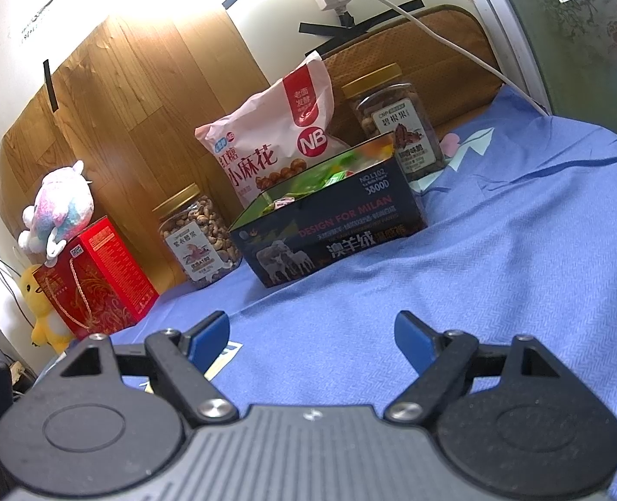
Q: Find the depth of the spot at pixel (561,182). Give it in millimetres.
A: 213 millimetres
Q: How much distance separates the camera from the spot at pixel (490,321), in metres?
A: 0.155 metres
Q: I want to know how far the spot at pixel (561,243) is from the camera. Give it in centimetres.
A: 16.4 centimetres
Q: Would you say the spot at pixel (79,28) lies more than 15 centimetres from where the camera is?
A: yes
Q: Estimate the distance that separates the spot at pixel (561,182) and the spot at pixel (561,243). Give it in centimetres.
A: 9.3 centimetres
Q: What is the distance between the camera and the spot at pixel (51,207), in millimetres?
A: 397 millimetres
